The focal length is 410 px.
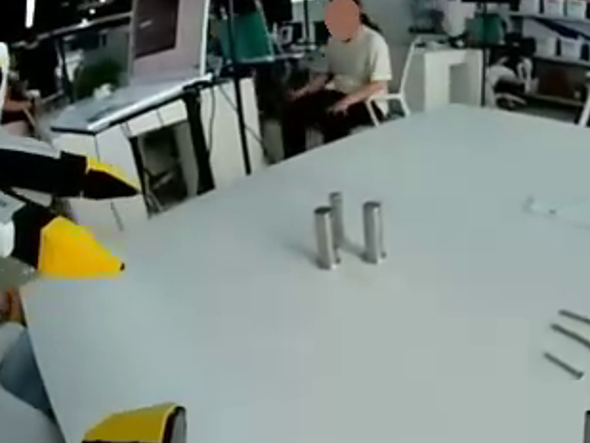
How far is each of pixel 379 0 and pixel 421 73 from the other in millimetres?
3081

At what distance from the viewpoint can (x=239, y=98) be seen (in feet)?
6.587

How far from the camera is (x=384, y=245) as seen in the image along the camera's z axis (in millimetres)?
453

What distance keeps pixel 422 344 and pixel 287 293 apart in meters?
0.146

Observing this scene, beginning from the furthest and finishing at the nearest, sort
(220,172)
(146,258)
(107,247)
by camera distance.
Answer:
(220,172) → (107,247) → (146,258)

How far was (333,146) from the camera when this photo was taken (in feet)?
2.687

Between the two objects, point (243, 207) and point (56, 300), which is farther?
point (243, 207)

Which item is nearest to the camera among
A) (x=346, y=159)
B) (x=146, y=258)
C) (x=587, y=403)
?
(x=587, y=403)

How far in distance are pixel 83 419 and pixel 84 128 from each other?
1.534ft

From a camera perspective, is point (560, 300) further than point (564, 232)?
No

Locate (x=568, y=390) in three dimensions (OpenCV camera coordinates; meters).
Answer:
(0.195, 0.126, 0.228)

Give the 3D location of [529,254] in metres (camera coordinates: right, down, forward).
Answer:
(0.255, 0.036, 0.389)

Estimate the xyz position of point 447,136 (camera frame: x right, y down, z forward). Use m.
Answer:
(0.326, -0.187, 0.819)

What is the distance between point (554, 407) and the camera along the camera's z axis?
219 millimetres

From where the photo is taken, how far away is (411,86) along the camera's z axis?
11.231 ft

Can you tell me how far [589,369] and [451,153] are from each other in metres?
0.537

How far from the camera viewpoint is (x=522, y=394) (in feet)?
0.782

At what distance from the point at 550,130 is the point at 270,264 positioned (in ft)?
2.553

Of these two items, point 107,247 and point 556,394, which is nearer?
point 556,394

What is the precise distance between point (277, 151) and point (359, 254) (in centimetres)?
226.6

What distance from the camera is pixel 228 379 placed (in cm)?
30.3

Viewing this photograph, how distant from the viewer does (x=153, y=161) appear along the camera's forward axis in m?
2.625

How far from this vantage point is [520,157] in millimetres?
661
